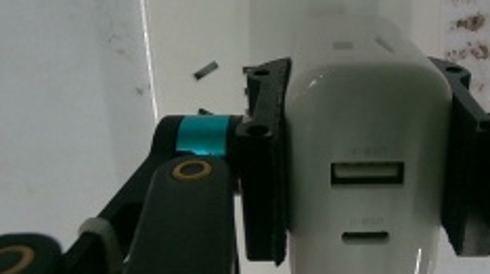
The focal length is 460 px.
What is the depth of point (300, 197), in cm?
8.6
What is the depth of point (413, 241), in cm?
9.0
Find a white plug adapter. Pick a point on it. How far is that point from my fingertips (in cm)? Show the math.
Where the fingertips would meet: at (345, 124), depth ≈ 11.2 cm
White plug adapter: at (369, 95), depth ≈ 8.0 cm
Ahead = object depth - fingertip depth = 8.0 - 11.2 = -3.2 cm
Right of the fingertips ≈ 0.2 cm
Down from the fingertips ≈ -0.7 cm
Straight-line distance = √(ahead² + right² + down²) = √((-3.2)² + 0.2² + (-0.7)²) = 3.3 cm
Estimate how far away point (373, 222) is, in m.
0.09
